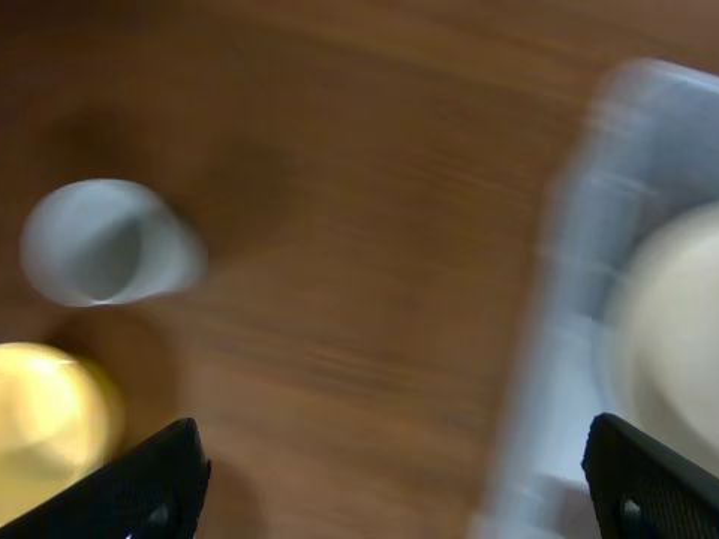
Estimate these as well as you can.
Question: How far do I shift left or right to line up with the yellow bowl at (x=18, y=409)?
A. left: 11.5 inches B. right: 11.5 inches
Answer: A

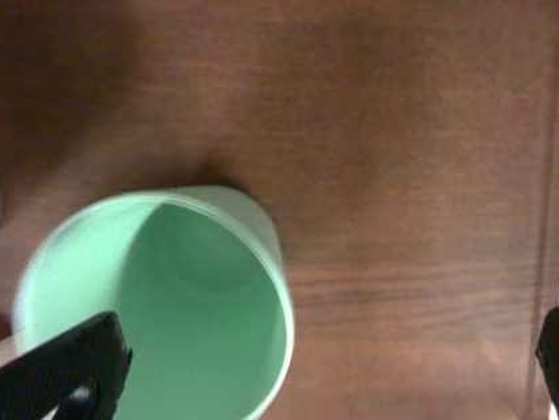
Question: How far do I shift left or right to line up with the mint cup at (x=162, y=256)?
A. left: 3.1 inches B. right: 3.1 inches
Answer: A

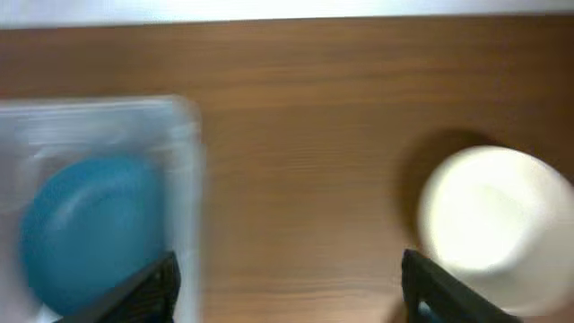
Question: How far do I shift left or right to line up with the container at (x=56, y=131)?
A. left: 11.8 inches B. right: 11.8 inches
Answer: A

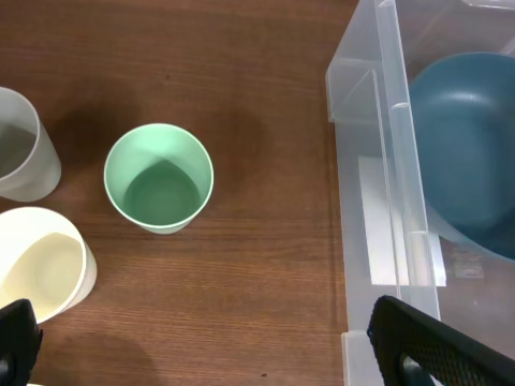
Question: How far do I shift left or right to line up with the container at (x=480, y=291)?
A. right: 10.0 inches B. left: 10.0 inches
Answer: A

